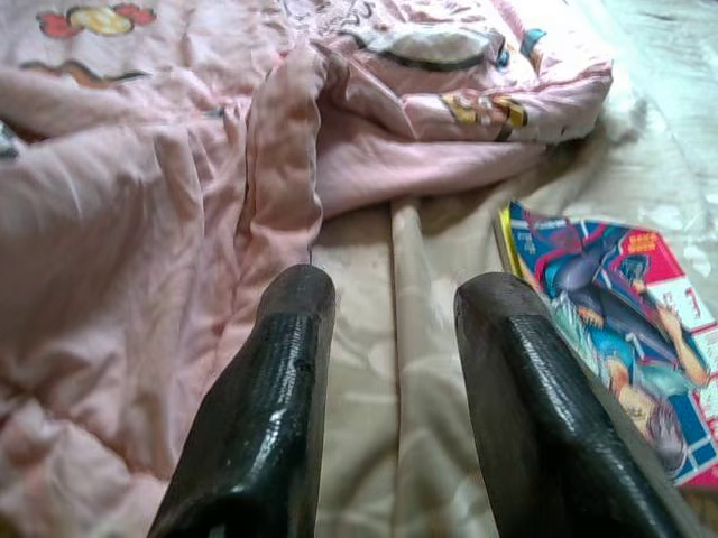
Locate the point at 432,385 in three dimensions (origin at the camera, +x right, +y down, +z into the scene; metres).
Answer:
(0.040, 0.065, 0.257)

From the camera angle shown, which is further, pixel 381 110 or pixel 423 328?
pixel 381 110

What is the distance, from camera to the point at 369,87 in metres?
0.365

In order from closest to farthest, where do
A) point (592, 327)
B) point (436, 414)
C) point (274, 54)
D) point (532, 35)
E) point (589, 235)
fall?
point (436, 414) < point (592, 327) < point (589, 235) < point (274, 54) < point (532, 35)

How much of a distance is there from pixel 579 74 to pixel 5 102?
495 mm

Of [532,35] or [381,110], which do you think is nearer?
[381,110]

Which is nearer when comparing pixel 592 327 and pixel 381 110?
pixel 592 327

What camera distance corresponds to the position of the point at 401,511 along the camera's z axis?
22.9 cm

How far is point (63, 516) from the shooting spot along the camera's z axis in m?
0.198

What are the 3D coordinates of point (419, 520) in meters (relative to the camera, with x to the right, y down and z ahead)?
(0.029, 0.127, 0.229)

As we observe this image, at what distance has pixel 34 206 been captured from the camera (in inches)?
8.06

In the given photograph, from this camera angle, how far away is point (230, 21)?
0.534 metres

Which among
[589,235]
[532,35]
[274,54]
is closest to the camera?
[589,235]

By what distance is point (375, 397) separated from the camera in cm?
26.1

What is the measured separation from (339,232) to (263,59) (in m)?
0.195

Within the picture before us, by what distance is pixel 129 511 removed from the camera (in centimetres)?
20.2

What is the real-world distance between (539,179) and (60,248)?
0.376 meters

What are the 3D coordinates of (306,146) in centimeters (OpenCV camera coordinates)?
(-3.7, -8.2, 29.8)

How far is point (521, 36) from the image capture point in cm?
58.9

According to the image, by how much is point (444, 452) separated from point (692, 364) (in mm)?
185

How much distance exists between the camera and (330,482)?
0.755 ft

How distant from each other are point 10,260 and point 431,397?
8.52 inches

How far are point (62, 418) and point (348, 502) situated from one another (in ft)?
0.483
